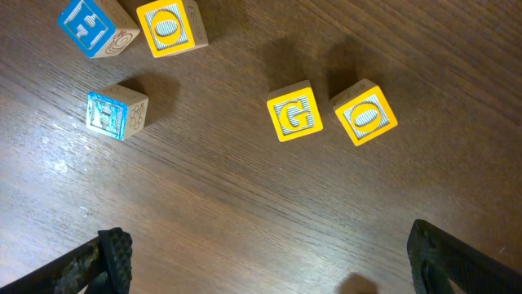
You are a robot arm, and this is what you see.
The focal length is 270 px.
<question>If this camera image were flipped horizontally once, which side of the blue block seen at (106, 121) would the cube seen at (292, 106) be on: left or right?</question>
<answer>Left.</answer>
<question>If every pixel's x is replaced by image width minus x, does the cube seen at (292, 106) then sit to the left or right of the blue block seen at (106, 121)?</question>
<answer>Left.</answer>
